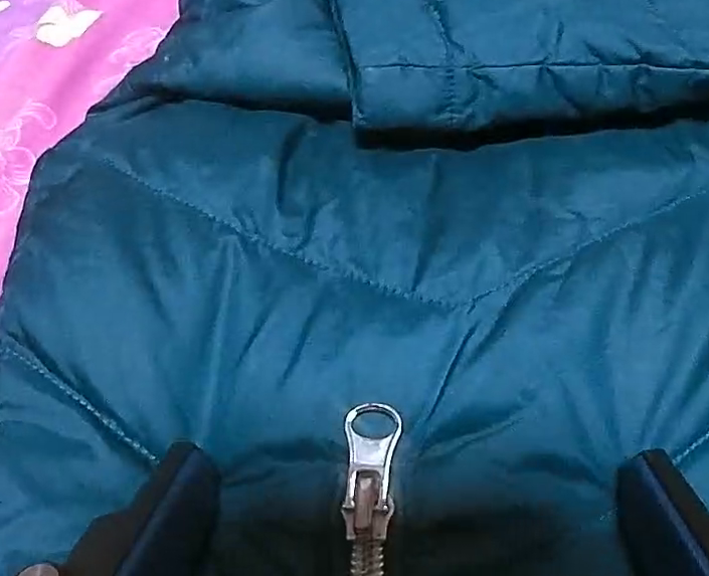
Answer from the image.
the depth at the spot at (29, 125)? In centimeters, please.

approx. 21.0 cm

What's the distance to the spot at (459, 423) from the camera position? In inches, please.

approx. 4.4 in

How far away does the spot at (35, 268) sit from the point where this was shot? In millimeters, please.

approx. 133 mm

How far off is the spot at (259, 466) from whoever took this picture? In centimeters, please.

approx. 11.0 cm

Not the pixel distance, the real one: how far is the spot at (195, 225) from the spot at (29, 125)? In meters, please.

approx. 0.123 m

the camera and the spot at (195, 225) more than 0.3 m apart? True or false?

false

